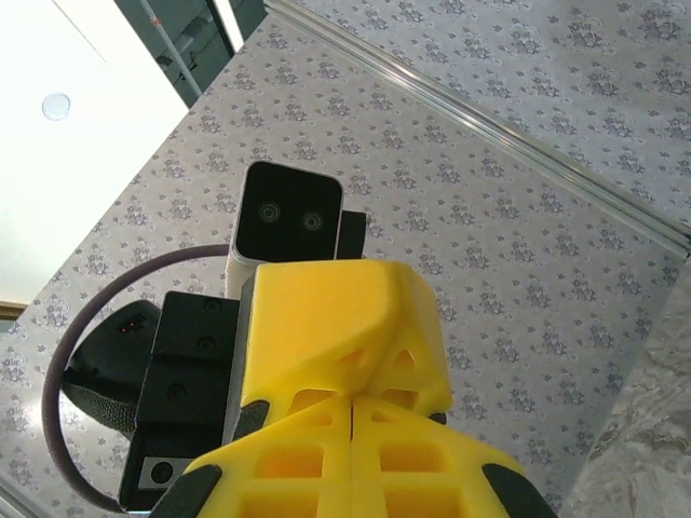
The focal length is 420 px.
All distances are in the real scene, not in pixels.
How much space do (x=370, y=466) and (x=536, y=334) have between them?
0.757 m

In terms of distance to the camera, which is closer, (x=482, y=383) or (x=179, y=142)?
(x=482, y=383)

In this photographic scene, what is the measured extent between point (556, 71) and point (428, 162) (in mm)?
258

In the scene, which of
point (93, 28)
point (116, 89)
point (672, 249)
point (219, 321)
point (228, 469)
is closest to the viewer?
point (228, 469)

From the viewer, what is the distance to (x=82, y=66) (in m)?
2.004

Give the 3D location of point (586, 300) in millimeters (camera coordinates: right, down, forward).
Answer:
(428, 75, 749)

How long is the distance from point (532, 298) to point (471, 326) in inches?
4.87

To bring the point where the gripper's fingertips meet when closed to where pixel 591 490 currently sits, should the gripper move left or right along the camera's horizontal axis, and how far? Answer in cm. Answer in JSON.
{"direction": "right", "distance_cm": 33.9}

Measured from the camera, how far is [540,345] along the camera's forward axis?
733mm

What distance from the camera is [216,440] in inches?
5.70

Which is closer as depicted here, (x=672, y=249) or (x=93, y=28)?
(x=672, y=249)

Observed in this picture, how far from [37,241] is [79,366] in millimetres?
2520

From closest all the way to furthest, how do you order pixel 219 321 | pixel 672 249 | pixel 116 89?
1. pixel 219 321
2. pixel 672 249
3. pixel 116 89

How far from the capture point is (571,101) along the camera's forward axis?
2.153ft

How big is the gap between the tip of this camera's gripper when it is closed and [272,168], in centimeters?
10.5

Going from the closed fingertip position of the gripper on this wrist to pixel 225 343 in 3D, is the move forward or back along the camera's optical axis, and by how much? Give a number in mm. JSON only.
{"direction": "forward", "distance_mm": 57}

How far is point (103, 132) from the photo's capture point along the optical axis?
7.403 ft

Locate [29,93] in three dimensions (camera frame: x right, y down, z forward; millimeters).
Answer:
(-1418, -737, 1861)

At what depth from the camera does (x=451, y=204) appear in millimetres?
787

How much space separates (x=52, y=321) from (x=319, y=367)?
837mm

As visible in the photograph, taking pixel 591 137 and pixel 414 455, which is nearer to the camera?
pixel 414 455

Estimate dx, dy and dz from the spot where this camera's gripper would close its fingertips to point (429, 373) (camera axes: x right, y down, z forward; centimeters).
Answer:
(1.7, -1.0, 0.0)

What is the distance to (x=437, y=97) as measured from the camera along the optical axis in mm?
815

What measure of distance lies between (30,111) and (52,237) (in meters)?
0.679

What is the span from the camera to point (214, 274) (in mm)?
749

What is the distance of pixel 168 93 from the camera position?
100.07 inches

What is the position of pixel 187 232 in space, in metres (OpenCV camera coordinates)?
(-0.295, -0.048, 0.774)
